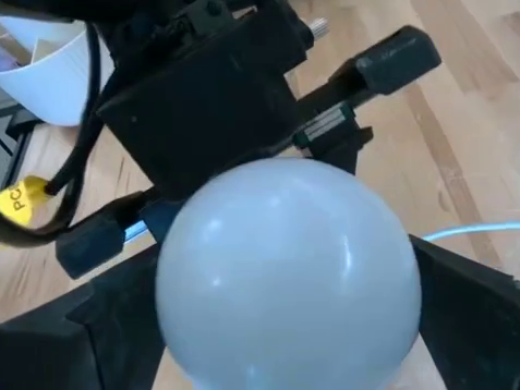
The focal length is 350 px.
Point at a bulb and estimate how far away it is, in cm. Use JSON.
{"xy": [289, 292], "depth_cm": 7.0}
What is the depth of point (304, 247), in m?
0.072
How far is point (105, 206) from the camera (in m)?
0.151
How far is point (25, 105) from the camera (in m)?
0.359
